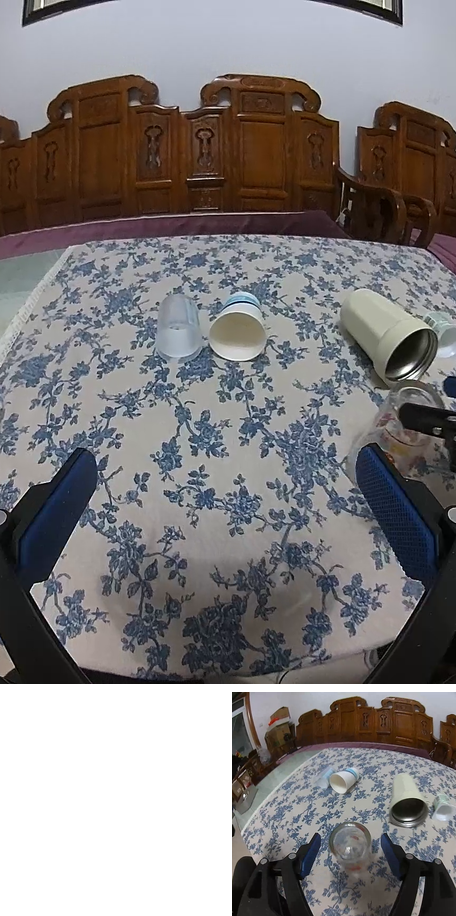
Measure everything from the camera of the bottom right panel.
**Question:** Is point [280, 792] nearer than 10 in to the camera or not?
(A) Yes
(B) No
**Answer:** B

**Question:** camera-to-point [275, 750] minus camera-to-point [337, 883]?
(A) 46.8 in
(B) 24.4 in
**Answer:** A

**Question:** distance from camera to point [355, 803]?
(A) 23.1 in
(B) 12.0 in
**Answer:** B

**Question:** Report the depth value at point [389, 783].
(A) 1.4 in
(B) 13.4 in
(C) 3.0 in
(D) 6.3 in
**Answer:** B

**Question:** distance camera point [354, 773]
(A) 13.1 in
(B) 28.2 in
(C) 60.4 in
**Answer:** A

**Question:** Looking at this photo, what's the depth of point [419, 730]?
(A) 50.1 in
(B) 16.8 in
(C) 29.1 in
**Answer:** C

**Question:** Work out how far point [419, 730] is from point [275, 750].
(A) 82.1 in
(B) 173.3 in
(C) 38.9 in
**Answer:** A

